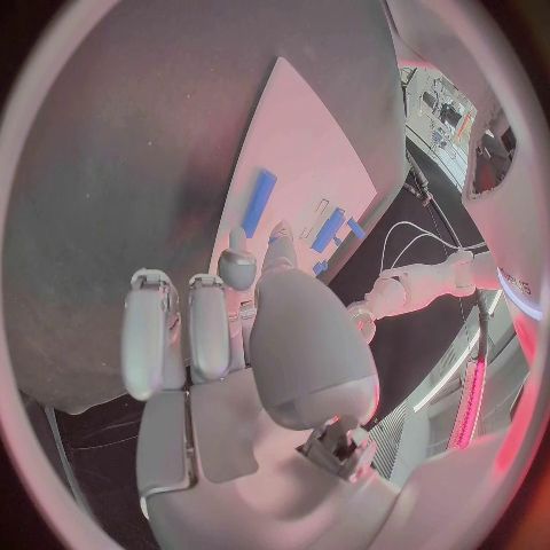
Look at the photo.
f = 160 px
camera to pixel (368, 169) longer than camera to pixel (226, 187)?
yes
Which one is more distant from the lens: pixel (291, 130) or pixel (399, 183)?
pixel (399, 183)
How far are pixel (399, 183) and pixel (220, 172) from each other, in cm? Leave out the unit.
66
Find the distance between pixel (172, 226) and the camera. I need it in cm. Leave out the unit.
10
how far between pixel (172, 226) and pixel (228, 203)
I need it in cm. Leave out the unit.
5
